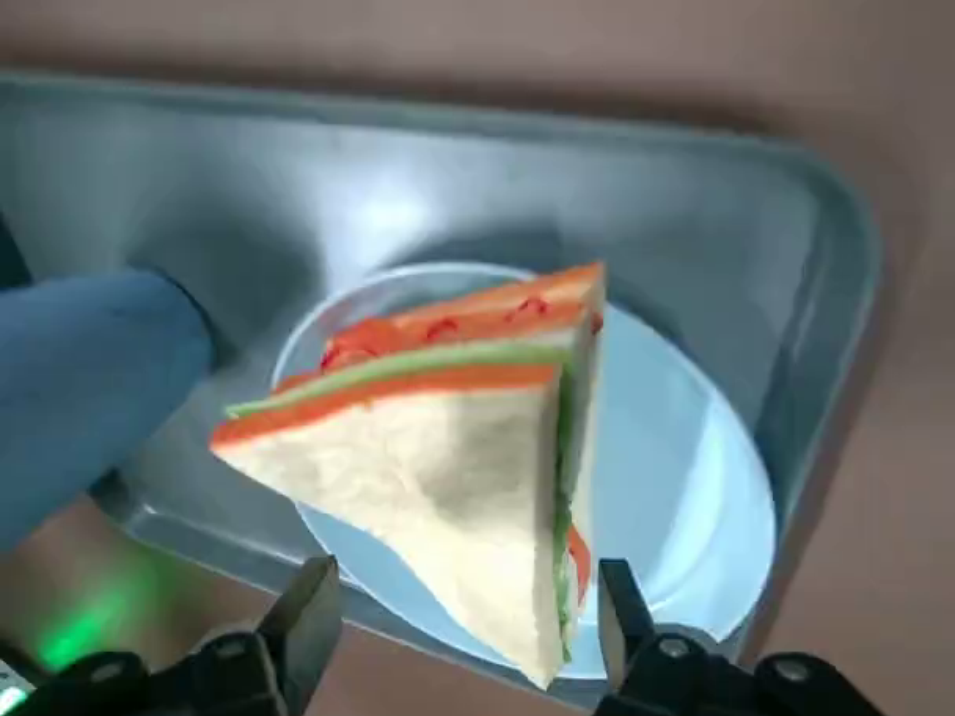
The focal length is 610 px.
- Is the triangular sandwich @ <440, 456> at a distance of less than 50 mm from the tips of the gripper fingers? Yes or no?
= yes
